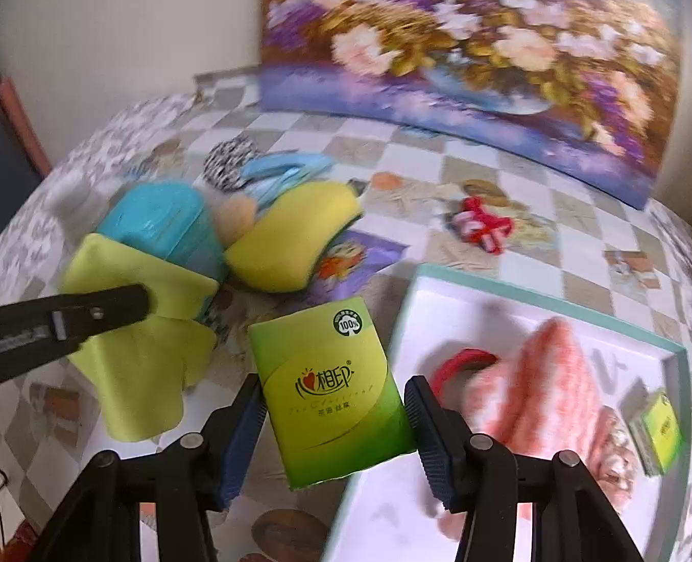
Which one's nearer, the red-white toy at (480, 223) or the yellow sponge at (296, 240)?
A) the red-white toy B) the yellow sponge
B
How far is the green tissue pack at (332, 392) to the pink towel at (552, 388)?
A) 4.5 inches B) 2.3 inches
A
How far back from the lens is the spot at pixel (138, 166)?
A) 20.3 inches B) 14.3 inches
B
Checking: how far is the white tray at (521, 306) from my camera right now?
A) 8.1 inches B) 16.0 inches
A
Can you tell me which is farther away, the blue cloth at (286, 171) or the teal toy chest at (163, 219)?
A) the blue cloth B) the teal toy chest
A
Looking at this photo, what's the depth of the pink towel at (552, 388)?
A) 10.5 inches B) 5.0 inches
B
